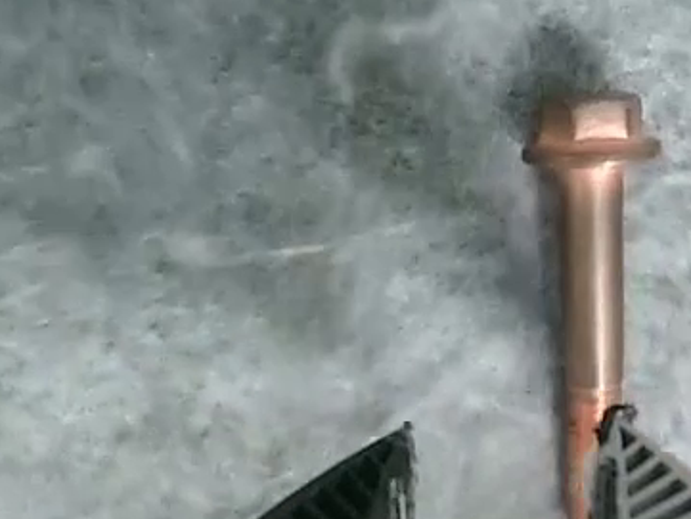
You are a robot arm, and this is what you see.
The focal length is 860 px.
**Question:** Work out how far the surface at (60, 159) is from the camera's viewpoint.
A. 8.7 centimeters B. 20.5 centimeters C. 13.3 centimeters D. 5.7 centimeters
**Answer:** C

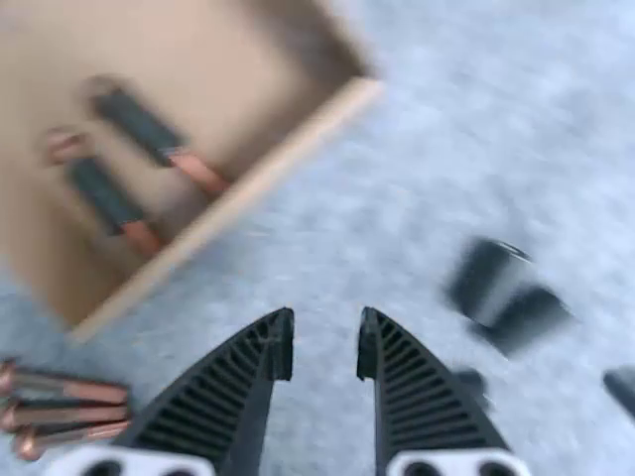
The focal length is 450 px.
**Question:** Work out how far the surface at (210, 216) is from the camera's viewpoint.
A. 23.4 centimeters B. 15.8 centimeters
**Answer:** B

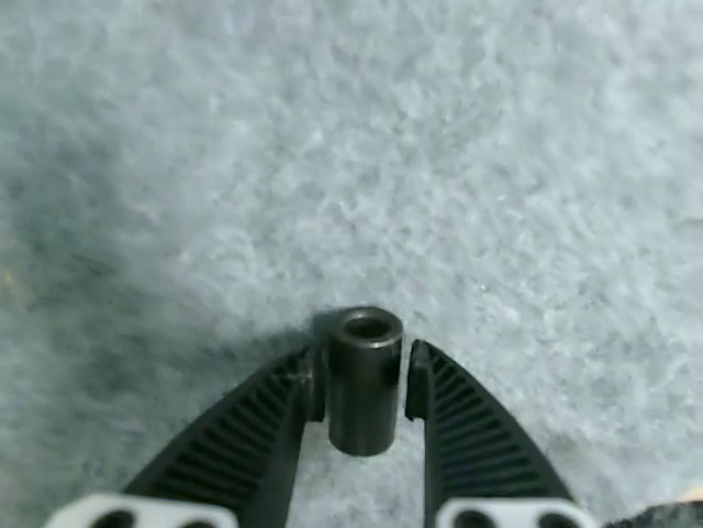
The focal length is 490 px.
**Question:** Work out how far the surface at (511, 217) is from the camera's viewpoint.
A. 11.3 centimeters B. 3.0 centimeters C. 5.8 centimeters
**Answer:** A

